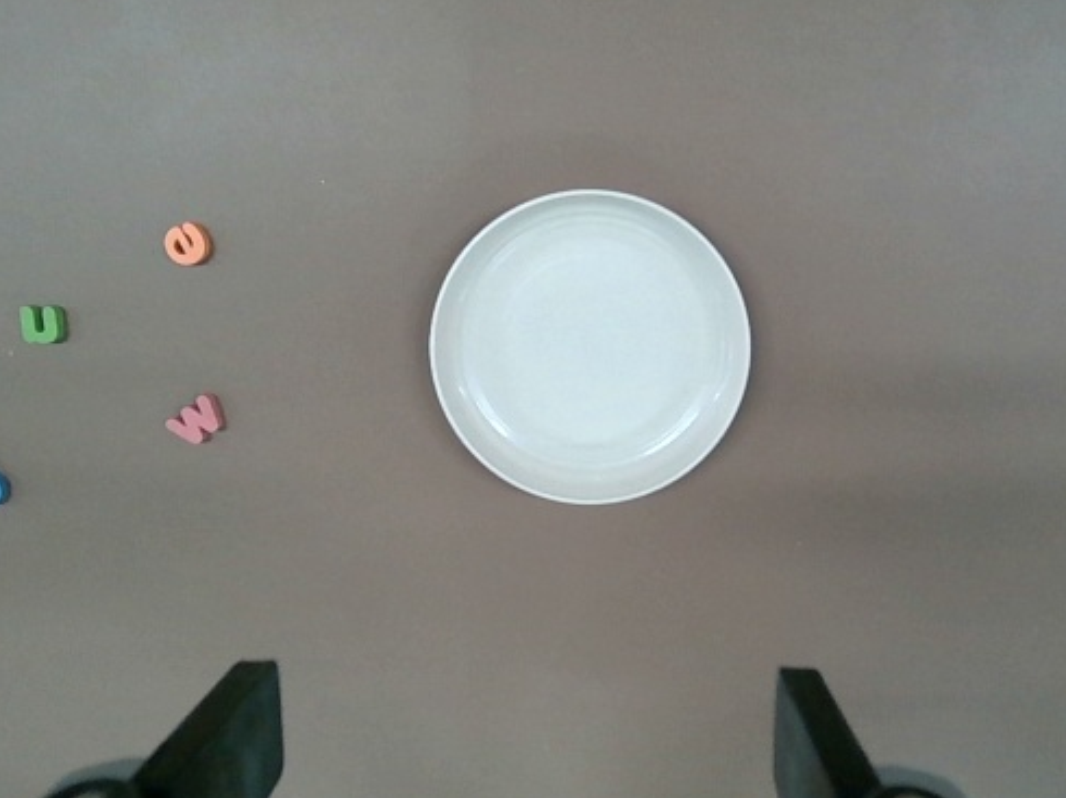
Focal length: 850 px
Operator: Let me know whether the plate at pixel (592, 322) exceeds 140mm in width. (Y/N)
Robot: Y
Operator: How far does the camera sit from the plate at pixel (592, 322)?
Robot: 53.7cm.
